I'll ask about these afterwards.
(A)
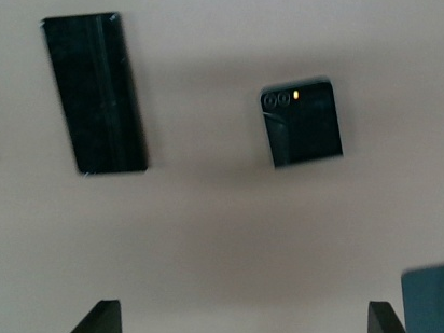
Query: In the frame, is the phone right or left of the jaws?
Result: Right
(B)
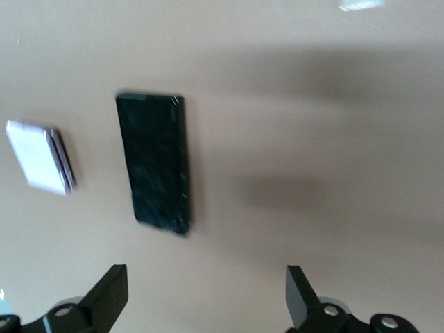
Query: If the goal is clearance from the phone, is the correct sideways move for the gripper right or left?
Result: Right
